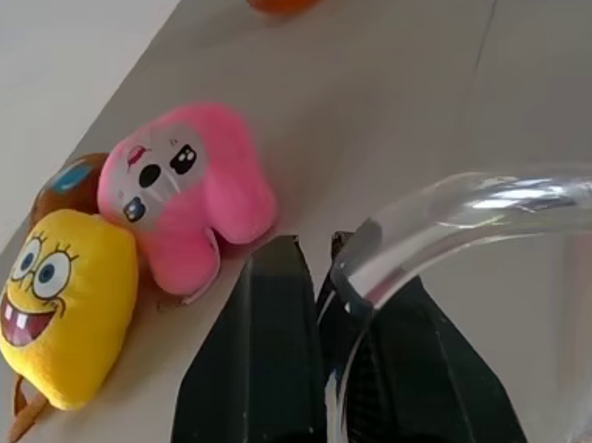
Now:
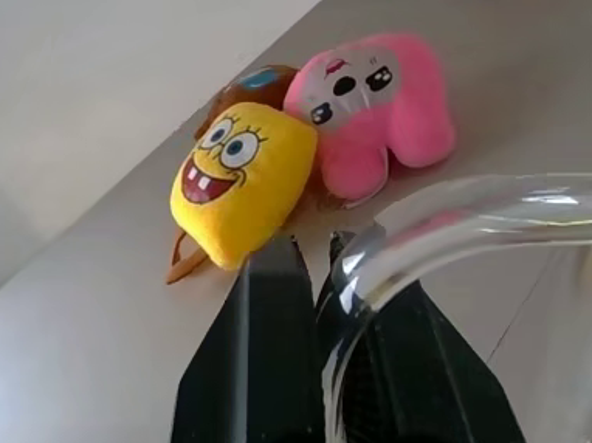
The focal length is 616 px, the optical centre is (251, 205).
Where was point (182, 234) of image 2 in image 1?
[18, 378]
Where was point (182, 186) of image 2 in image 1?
[1, 329]
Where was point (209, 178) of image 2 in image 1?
[26, 315]
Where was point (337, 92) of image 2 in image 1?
[143, 183]
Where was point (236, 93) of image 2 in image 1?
[48, 199]
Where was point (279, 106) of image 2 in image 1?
[93, 207]
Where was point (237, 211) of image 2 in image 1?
[65, 344]
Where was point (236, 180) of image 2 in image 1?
[55, 310]
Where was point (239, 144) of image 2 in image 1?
[50, 268]
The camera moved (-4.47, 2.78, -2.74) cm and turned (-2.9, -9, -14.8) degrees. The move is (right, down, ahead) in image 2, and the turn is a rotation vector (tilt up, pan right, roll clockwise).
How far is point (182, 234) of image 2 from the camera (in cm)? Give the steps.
Same point in image 1: (18, 378)
Lens distortion: small
Without the rotation = (18, 378) rotated by (2.9, 9, 14.8) degrees = (94, 288)
Shift in x = 94 - 182 = -88 px
Pixels from centre = 94 - 251 = -157 px
Depth = (focal length * move right - pixels from centre * move ahead) / shift = (616 * (-4.47) - (-157) * (-2.74)) / (-88) = (-2753.52 - 430.18) / (-88) = -3183.7 / (-88) = 36.2 cm
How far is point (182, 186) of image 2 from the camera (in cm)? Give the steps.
Same point in image 1: (1, 329)
Lens distortion: small
Without the rotation = (1, 329) rotated by (2.9, 9, 14.8) degrees = (90, 240)
Shift in x = 90 - 182 = -92 px
Pixels from centre = 90 - 251 = -161 px
Depth = (focal length * move right - pixels from centre * move ahead) / shift = (616 * (-4.47) - (-161) * (-2.74)) / (-92) = (-2753.52 - 441.14) / (-92) = -3194.66 / (-92) = 34.7 cm
